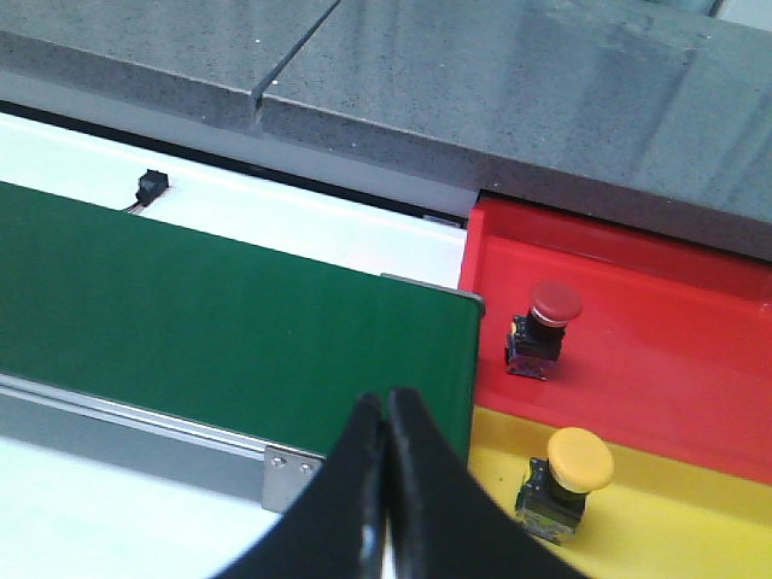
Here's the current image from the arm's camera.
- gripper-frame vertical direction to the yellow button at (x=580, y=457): Down.
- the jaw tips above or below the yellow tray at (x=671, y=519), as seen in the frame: Above.
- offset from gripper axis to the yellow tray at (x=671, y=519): Right 18.8 cm; down 22.1 cm.
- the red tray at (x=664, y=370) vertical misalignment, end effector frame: Down 17.8 cm.
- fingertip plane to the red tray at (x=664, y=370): 34.3 cm.
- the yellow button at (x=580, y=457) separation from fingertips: 25.5 cm.
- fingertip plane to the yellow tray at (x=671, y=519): 22.0 cm.
